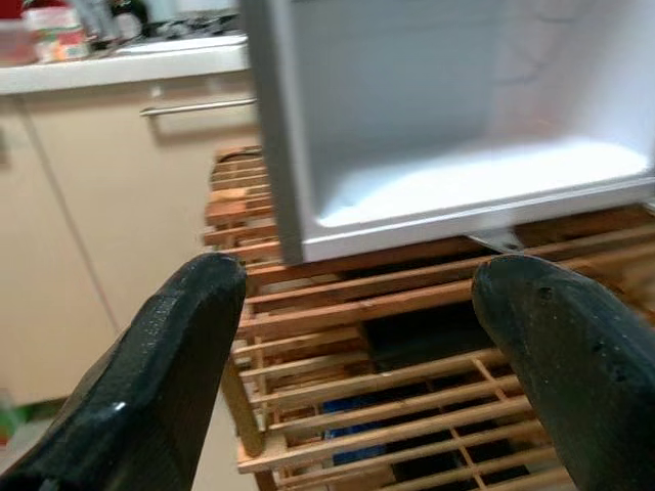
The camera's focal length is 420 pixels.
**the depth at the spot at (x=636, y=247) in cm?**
42.9

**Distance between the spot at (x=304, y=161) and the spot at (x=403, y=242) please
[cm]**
12.7

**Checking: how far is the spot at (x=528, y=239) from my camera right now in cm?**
43.6

